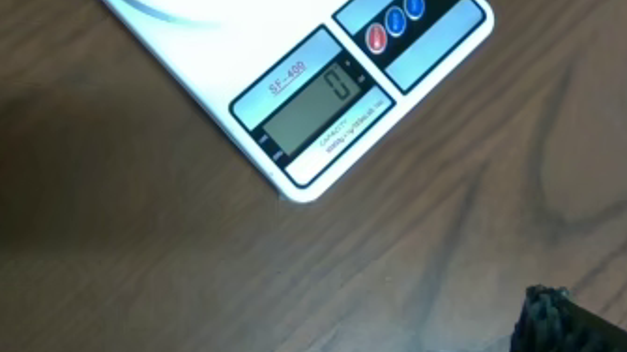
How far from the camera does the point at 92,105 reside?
30.3 centimetres

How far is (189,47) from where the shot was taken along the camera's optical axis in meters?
0.295

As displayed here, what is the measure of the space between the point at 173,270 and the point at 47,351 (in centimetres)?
6.8

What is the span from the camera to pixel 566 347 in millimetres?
92

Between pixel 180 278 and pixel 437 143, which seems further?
pixel 437 143

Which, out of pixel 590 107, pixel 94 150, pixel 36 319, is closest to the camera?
pixel 36 319

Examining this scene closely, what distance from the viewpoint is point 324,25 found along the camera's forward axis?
0.310 m

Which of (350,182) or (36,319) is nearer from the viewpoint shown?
(36,319)

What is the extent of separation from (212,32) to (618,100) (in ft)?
0.730

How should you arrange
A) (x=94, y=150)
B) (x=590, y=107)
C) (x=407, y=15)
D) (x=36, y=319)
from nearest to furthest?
(x=36, y=319) < (x=94, y=150) < (x=407, y=15) < (x=590, y=107)

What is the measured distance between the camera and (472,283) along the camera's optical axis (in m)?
0.316

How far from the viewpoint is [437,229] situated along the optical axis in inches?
12.56

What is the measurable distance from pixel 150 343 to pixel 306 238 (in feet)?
0.293

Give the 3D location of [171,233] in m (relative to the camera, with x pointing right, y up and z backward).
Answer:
(-0.071, -0.028, -0.296)

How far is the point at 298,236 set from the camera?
306mm

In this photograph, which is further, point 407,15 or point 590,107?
point 590,107

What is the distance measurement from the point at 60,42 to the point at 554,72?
0.884ft

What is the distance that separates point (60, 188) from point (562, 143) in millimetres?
261

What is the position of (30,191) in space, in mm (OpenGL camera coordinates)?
(-141, -9, -289)

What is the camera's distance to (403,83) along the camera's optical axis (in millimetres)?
317

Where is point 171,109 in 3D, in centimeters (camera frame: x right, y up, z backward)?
(-7.5, 3.5, -30.9)

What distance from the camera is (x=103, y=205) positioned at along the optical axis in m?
0.294

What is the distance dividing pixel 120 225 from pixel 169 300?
0.142ft
